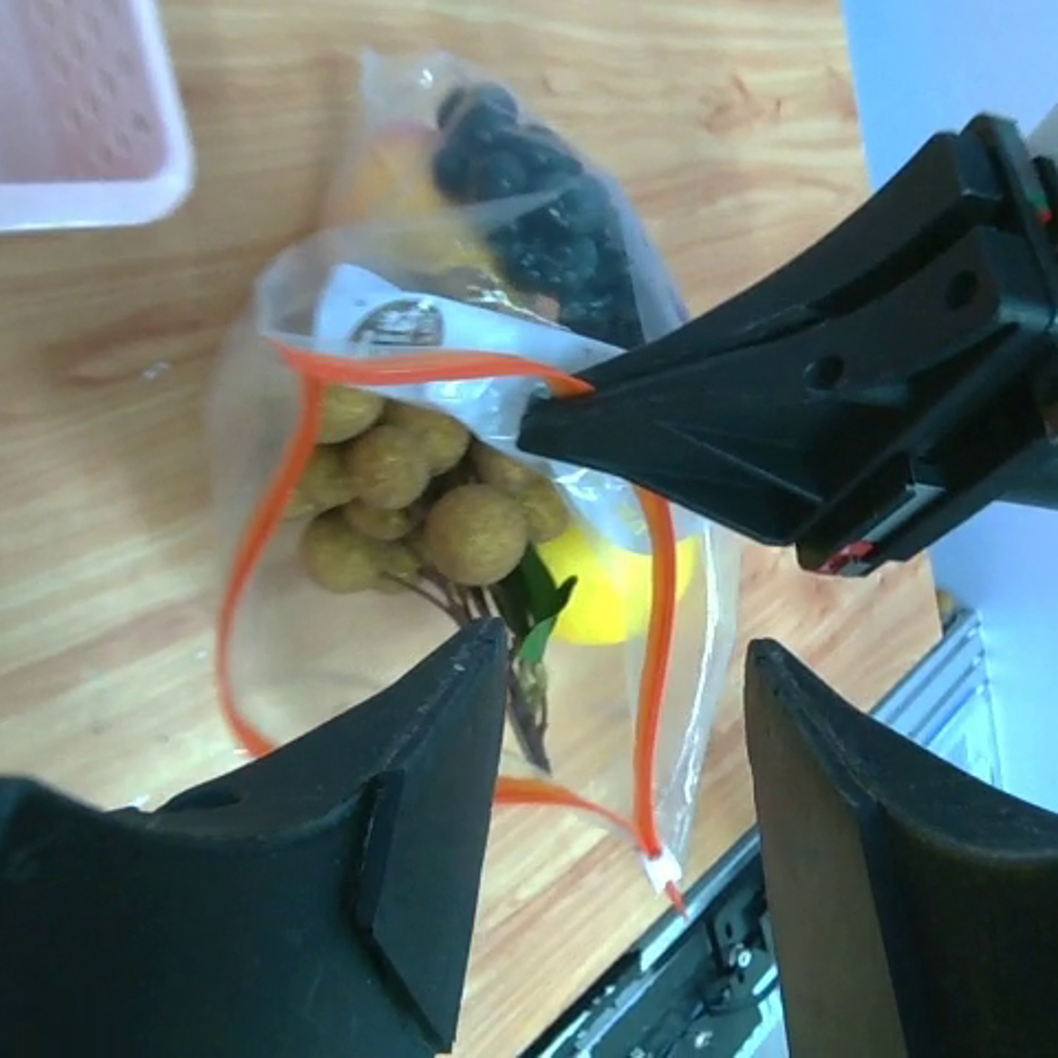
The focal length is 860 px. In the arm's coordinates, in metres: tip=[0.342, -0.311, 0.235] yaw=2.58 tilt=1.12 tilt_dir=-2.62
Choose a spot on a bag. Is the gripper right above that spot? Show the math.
Bag: at (483, 265)
Going straight down, the gripper lands at: (192, 598)
Gap right in the picture ~ 0.050 m
Gap up in the picture ~ 0.110 m
Picture right, in the arm's axes = (cos(yaw), sin(yaw)) = (cos(2.58), sin(2.58)) = (-0.846, 0.533)
Picture up, in the arm's axes = (-sin(yaw), cos(yaw)) = (-0.533, -0.846)
Move = gap right * picture right + gap up * picture up = 0.050 * (-0.846, 0.533) + 0.110 * (-0.533, -0.846) = (-0.101, -0.066) m
Goal = tip + move = (0.342, -0.311) + (-0.101, -0.066) = (0.241, -0.377) m
Distance to move = sqrt((-0.101)**2 + (-0.066)**2) = 0.121 m
Lined up (within 0.02 m)? 0.121 >= 0.02, so no
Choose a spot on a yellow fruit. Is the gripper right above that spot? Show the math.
Yellow fruit: at (609, 605)
Going straight down, the gripper lands at: (192, 598)
Gap right in the picture ~ 0.099 m
Gap up in the picture ~ 0.002 m
Picture right, in the arm's axes = (cos(yaw), sin(yaw)) = (cos(2.58), sin(2.58)) = (-0.846, 0.533)
Picture up, in the arm's axes = (-sin(yaw), cos(yaw)) = (-0.533, -0.846)
Move = gap right * picture right + gap up * picture up = 0.099 * (-0.846, 0.533) + 0.002 * (-0.533, -0.846) = (-0.085, 0.051) m
Goal = tip + move = (0.342, -0.311) + (-0.085, 0.051) = (0.257, -0.260) m
Distance to move = sqrt((-0.085)**2 + 0.051**2) = 0.099 m
Lined up (within 0.02 m)? 0.099 >= 0.02, so no
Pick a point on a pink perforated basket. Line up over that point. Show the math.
Pink perforated basket: at (47, 122)
Going straight down, the gripper lands at: (192, 598)
Gap right in the picture ~ -0.056 m
Gap up in the picture ~ 0.150 m
Picture right, in the arm's axes = (cos(yaw), sin(yaw)) = (cos(2.58), sin(2.58)) = (-0.846, 0.533)
Picture up, in the arm's axes = (-sin(yaw), cos(yaw)) = (-0.533, -0.846)
Move = gap right * picture right + gap up * picture up = -0.056 * (-0.846, 0.533) + 0.150 * (-0.533, -0.846) = (-0.033, -0.157) m
Goal = tip + move = (0.342, -0.311) + (-0.033, -0.157) = (0.309, -0.468) m
Distance to move = sqrt((-0.033)**2 + (-0.157)**2) = 0.160 m
Lined up before moving (within 0.02 m)? 0.160 >= 0.02, so no
